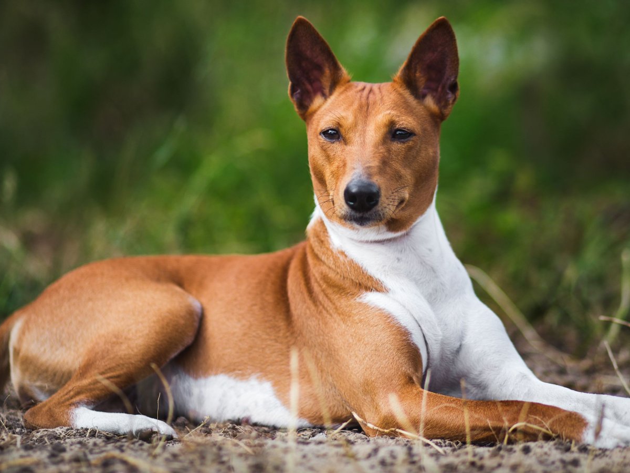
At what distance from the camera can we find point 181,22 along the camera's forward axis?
395 inches

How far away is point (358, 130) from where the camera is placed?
3.51 metres

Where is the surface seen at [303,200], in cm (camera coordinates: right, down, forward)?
(-13, -40, 796)

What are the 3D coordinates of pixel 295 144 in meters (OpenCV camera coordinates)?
(-0.25, -1.19, 9.19)

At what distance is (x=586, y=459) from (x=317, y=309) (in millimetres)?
1463

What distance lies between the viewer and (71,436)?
132 inches

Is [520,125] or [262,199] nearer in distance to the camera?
[262,199]

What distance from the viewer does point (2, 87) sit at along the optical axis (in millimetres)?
7767

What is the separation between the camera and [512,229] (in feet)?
20.4

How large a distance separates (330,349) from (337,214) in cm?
66

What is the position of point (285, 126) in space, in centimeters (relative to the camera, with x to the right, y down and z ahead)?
(-39, -146, 947)

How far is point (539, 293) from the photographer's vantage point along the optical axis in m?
5.73

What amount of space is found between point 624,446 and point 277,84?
8471 millimetres

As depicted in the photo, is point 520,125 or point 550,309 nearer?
point 550,309

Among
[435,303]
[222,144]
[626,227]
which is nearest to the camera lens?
[435,303]

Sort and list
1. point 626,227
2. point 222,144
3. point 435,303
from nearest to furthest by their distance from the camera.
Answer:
point 435,303, point 626,227, point 222,144

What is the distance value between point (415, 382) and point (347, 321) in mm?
445

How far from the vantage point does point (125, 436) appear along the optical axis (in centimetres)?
337

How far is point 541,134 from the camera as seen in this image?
9.08 m

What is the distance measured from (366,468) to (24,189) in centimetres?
798

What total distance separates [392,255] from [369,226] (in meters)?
0.23

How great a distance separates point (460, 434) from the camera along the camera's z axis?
299cm

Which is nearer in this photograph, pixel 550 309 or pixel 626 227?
pixel 550 309
